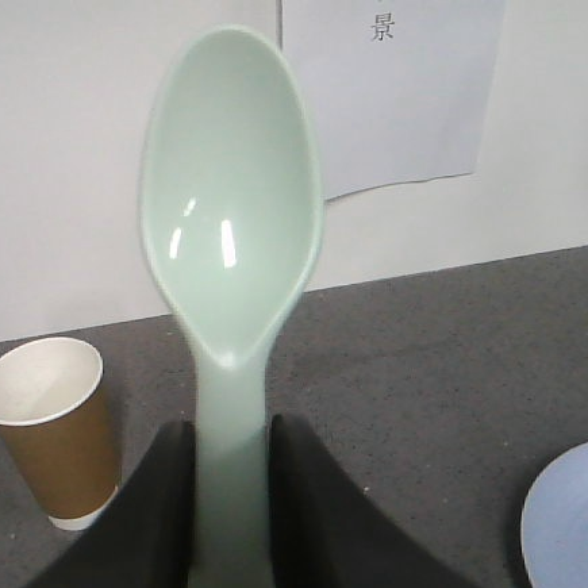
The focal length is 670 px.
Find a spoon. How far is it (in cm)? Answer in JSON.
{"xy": [233, 203], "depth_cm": 13.3}
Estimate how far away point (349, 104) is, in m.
0.616
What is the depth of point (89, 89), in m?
0.594
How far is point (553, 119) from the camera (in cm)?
66.5
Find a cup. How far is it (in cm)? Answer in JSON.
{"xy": [41, 395], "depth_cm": 51.6}
